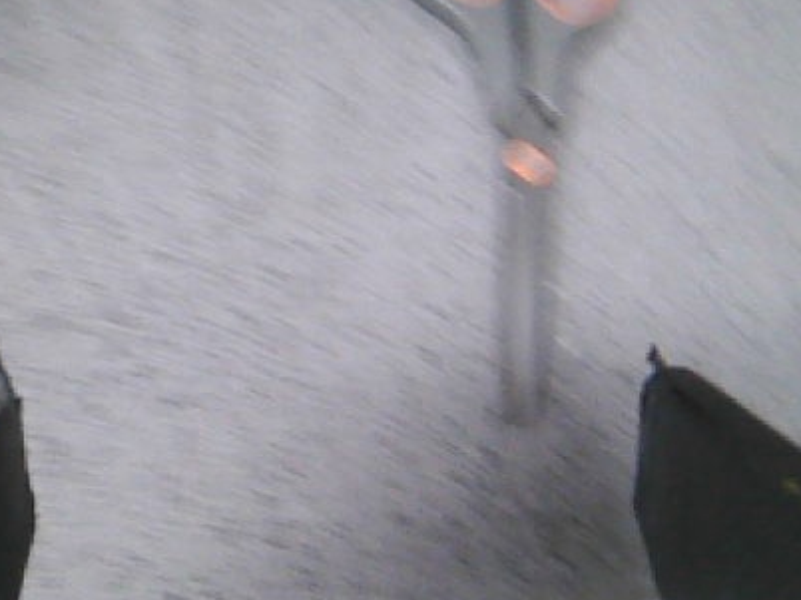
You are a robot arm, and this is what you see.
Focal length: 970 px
Q1. The distance from the gripper fingertips to the orange-handled scissors at (523, 102) is what (inches)?
A1. 8 inches

